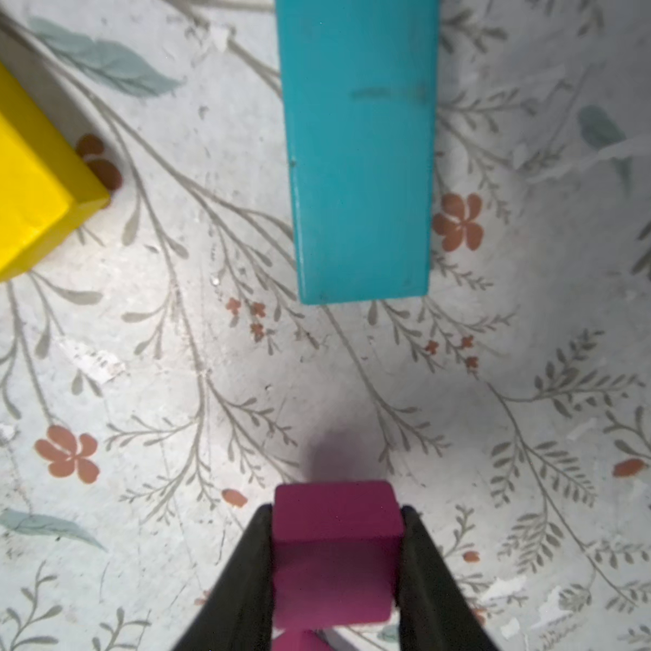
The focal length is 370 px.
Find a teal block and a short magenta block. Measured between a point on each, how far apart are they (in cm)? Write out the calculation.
Teal block: pixel (357, 48), depth ≈ 6.5 cm
Short magenta block: pixel (339, 527), depth ≈ 8.4 cm
Offset across the image ≈ 9.0 cm
Depth offset = 8.4 − 6.5 = 1.9 cm
Straight-line distance = √(offset across the image² + depth offset²) = √(9.0² + 1.9²) = 9.2 cm
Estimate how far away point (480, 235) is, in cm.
9.3
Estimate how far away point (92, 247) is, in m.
0.087
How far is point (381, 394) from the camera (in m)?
0.106
